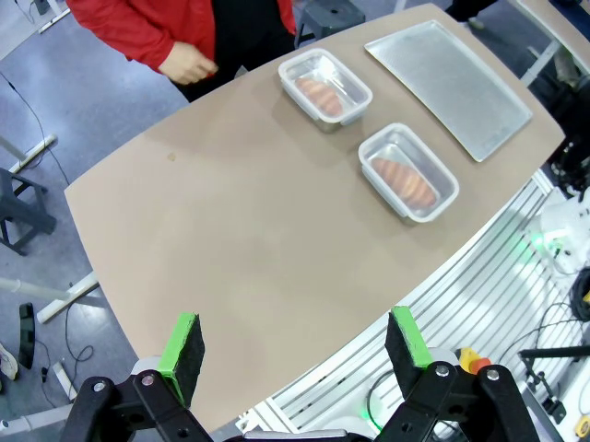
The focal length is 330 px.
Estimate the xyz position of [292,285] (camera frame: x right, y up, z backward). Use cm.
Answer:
(-0.4, -10.6, -58.6)

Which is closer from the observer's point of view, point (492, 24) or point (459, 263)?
point (459, 263)

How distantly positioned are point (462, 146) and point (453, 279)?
0.313 m

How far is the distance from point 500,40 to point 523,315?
239.6 centimetres

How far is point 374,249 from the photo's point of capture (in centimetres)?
61.0

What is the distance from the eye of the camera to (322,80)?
72.1 cm

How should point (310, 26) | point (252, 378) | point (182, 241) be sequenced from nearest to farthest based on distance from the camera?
point (252, 378) < point (182, 241) < point (310, 26)

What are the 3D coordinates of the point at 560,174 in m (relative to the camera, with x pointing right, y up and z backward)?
(1.632, 0.316, -1.571)

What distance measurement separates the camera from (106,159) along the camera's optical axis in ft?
2.140

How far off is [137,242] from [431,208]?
0.580 meters

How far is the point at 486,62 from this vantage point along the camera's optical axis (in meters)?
0.783

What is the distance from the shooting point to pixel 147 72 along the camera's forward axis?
6.010ft

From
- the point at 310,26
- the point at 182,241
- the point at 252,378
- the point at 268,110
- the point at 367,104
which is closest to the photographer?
the point at 252,378

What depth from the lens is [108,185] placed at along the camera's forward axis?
0.633m

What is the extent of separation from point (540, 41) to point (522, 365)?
2961 millimetres

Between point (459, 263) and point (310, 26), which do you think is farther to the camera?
point (310, 26)

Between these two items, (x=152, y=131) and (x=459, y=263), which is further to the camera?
(x=459, y=263)

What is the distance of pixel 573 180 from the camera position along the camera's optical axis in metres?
1.511

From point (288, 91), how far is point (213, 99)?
169 mm

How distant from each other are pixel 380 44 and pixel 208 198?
0.594 meters

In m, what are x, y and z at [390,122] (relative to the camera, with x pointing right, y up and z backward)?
(0.212, 0.230, -0.696)

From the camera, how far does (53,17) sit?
6.909ft

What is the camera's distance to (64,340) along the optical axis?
1347 millimetres
